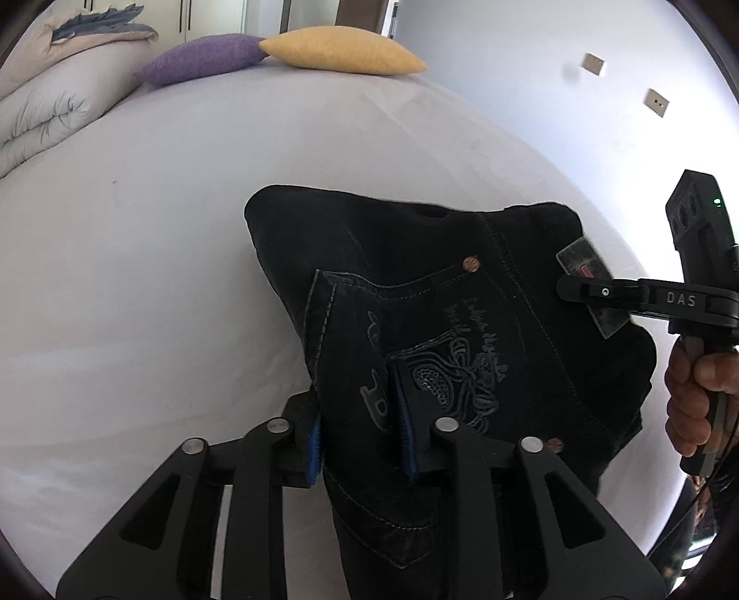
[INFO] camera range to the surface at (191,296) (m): 0.212
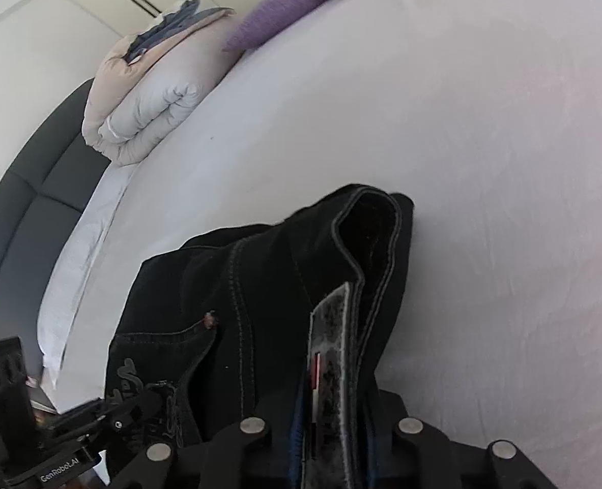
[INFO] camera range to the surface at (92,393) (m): 0.401
